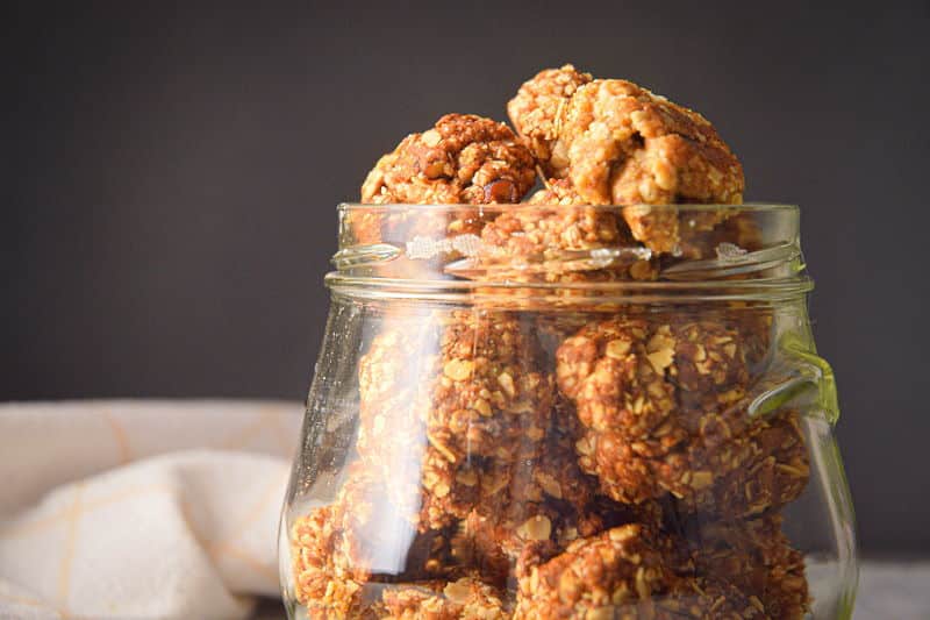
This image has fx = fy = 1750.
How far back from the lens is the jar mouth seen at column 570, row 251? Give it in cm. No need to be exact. 32 cm.
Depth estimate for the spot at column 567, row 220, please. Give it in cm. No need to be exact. 32 cm, roughly.
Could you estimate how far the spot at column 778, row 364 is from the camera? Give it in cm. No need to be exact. The camera is 33 cm from the spot at column 778, row 364.
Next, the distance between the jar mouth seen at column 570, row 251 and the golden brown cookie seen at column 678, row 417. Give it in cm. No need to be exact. Close to 4 cm.
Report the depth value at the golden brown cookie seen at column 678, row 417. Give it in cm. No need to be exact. 32 cm from the camera.
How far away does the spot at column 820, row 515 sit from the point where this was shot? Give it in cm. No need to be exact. Roughly 34 cm from the viewpoint.
